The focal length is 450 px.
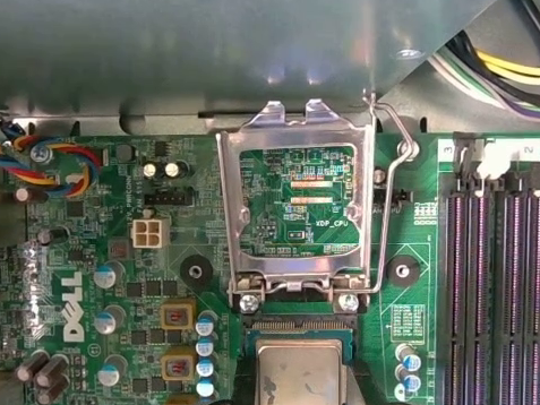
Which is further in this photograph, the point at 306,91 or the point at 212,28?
the point at 306,91

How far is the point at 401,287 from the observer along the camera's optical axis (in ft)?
0.530

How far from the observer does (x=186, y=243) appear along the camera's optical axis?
162 mm

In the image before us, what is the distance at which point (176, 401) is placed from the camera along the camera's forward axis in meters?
0.158

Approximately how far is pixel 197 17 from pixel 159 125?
0.332 ft

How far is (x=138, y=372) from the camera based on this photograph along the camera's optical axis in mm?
164

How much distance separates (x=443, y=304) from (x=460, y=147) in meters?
0.055

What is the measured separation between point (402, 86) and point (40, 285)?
153mm

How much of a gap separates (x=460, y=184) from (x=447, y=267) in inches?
1.14

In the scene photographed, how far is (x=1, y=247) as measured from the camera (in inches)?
5.93

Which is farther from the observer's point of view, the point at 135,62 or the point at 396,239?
the point at 396,239

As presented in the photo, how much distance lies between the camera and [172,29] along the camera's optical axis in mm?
77

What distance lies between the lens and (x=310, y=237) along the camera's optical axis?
161mm

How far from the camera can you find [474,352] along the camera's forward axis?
0.516 ft

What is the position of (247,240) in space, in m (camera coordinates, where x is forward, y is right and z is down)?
(0.162, -0.008, 0.014)

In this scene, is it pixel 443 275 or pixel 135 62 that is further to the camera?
pixel 443 275

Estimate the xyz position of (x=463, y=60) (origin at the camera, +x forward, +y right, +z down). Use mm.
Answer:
(142, 62, -45)

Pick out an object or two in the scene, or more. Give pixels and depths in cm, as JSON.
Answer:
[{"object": "socket", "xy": [293, 327], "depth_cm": 15.9}, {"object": "cpu", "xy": [299, 385], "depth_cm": 15.5}, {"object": "motherboard", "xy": [420, 230], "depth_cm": 16.1}, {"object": "raised load plate", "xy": [228, 215], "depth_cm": 14.3}]
